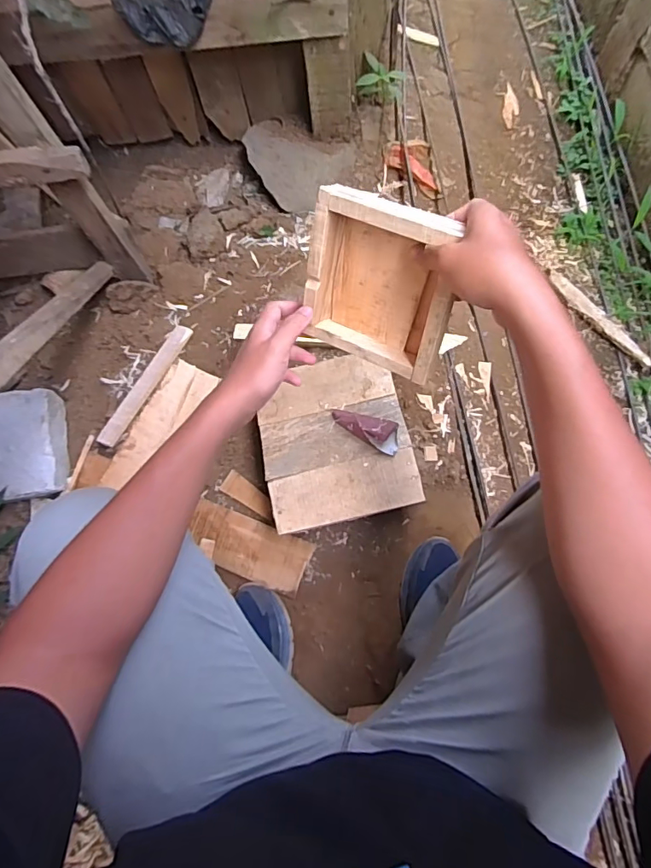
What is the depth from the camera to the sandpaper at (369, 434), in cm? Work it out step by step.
Opposite edges: (331, 415), (398, 431)
Actual size across the line of sight ≈ 11.1 cm
Size in pixels = √((398 - 331)² + (431 - 415)²) = 69 px
Focal length ≈ 480 px
Distance from the camera = focal length × actual size / size in pixels = 480 × 11.1 / 69 = 77.2 cm
